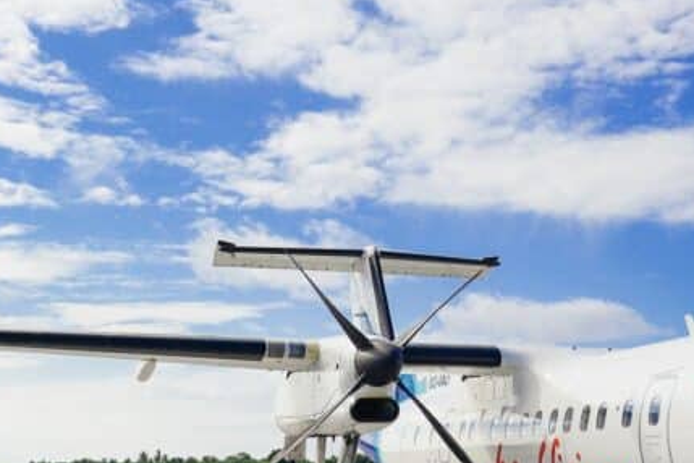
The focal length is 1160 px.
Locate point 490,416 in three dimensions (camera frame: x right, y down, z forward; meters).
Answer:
(2.30, 2.96, 18.30)

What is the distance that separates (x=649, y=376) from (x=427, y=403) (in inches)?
333

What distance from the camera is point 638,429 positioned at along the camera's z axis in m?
13.3

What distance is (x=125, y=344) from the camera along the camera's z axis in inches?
678

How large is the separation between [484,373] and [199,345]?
4.44 m

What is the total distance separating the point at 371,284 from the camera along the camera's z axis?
17.3 meters

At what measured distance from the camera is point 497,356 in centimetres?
1788

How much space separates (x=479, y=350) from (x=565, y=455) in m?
2.96

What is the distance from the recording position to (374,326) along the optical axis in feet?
56.2

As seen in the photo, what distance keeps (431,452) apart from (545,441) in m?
4.53

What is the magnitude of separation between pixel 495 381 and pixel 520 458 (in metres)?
1.89

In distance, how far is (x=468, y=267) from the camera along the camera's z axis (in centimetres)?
1915

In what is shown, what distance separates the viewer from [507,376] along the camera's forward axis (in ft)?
59.3

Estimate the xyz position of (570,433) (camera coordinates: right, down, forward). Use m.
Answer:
(2.99, 2.71, 15.28)

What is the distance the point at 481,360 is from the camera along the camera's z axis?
58.2 feet

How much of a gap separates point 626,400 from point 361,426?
13.1 ft

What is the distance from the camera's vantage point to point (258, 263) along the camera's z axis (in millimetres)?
17929

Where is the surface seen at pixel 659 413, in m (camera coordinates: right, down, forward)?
(3.54, 2.07, 12.85)
